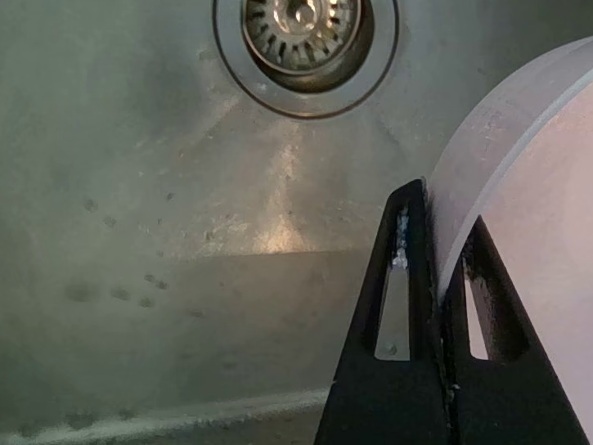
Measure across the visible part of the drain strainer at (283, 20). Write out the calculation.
Physical span ≈ 11.8 cm
Edge pixels: (214, 20), (396, 20)
Apparent span = 396 - 214 = 182 px
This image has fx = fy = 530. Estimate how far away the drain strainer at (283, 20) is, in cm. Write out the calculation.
Distance from the camera = focal length × physical span / apparent span = 530 × 11.8 / 182 = 34.4 cm
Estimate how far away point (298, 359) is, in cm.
37.8
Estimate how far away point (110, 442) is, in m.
0.339
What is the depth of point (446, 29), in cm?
37.5
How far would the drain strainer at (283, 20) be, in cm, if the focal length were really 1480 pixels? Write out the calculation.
Distance from the camera = focal length × physical span / apparent span = 1480 × 11.8 / 182 = 96.0 cm
